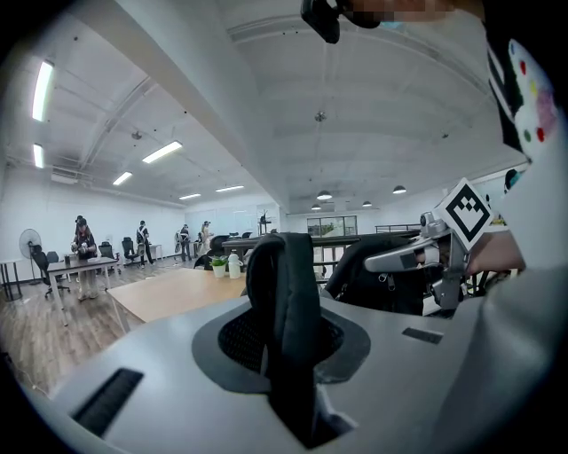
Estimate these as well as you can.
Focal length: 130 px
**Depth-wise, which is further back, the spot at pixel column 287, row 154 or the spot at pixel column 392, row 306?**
the spot at pixel column 287, row 154

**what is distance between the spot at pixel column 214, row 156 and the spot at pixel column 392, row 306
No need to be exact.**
roughly 5.0 m

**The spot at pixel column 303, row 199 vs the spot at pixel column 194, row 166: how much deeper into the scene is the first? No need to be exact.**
roughly 3.0 m

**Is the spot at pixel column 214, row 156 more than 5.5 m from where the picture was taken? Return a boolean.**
false

